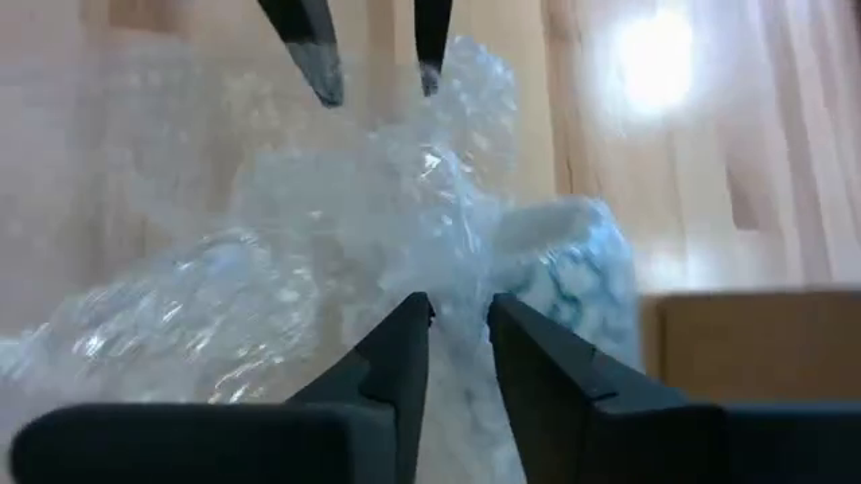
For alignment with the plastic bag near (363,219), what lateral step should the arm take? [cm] Left by 3.8 cm
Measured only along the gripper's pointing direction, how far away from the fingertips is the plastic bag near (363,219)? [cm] Roughly 7.7 cm
